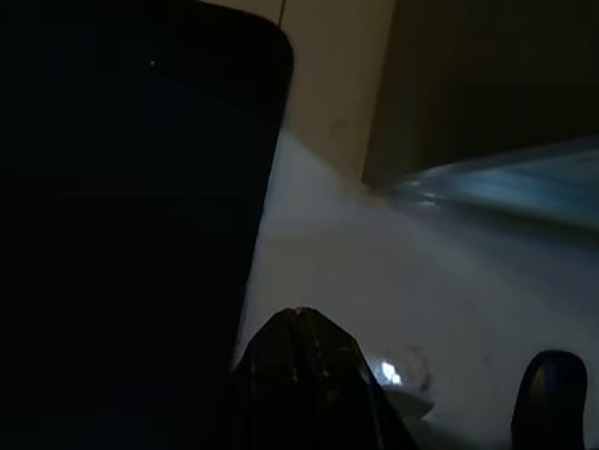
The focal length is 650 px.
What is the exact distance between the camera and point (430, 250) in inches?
25.36

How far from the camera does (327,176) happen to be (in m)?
0.62

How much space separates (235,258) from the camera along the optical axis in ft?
1.97

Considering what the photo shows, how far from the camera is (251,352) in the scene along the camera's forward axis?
0.09 meters

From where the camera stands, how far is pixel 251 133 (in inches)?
23.60

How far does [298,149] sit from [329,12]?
0.13m

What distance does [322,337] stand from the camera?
0.297 feet

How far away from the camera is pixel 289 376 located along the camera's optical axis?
0.271 feet

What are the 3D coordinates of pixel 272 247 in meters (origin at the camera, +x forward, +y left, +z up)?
(0.610, 0.026, -0.022)

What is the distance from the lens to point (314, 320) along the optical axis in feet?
0.32

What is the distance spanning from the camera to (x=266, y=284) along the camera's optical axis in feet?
1.99

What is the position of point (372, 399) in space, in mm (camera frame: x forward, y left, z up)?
(81, -9, -22)

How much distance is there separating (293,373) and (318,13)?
58.3cm

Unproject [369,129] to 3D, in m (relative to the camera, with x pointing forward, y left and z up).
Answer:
(0.634, -0.066, 0.091)
